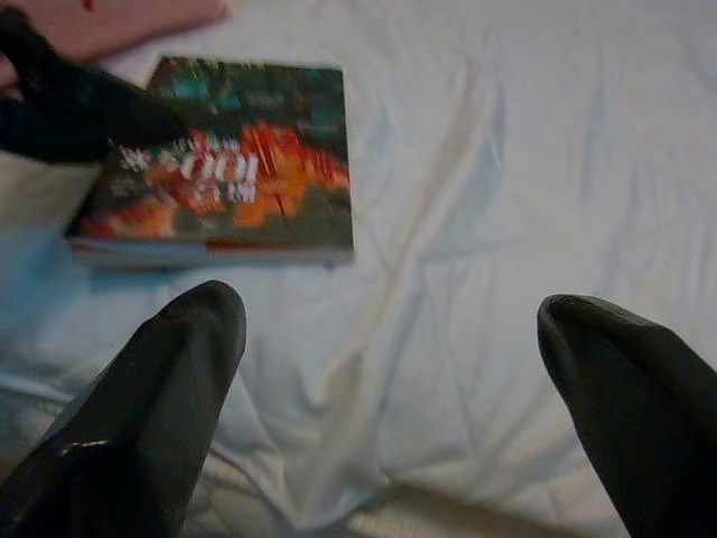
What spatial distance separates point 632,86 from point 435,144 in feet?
0.712

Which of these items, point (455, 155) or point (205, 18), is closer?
point (455, 155)

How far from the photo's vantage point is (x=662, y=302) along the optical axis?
231mm

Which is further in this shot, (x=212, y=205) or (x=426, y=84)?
(x=426, y=84)

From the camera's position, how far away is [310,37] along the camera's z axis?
445mm

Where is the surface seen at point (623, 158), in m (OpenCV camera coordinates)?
(0.185, -0.075, 0.313)

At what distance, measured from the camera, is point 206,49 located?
0.413 metres

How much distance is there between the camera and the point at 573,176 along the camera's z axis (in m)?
0.296

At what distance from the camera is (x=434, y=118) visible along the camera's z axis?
0.339 metres

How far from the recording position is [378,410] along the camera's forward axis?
20.8 cm

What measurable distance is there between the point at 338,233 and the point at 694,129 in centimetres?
29.8

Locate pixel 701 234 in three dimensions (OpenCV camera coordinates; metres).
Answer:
(0.199, -0.018, 0.260)

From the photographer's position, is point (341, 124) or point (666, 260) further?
point (341, 124)

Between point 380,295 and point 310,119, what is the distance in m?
0.153

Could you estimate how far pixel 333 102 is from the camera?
33.6cm

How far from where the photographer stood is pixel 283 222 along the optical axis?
0.813 feet

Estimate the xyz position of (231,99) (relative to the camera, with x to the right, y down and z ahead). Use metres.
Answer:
(-0.091, -0.120, 0.326)

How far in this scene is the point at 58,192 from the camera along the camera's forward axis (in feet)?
0.920

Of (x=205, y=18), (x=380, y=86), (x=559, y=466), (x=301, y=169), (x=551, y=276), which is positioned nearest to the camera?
(x=559, y=466)

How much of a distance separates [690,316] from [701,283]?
0.082 ft

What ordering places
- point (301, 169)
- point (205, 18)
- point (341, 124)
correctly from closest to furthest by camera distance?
point (301, 169), point (341, 124), point (205, 18)

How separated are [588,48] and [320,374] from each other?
442mm

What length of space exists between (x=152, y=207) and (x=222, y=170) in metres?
0.047
